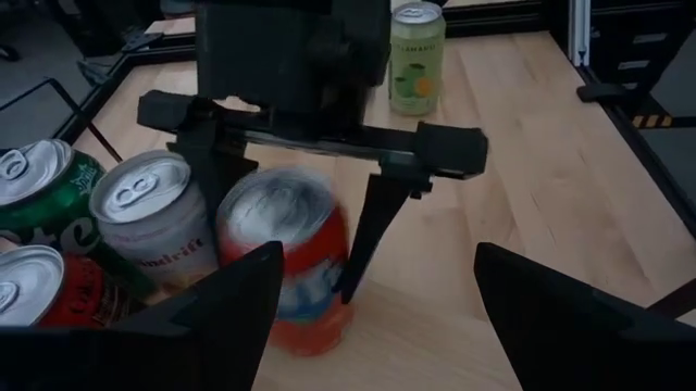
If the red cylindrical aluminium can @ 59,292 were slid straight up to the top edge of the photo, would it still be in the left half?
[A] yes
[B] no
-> [A] yes
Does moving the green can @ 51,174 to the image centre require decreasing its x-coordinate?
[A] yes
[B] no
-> [B] no
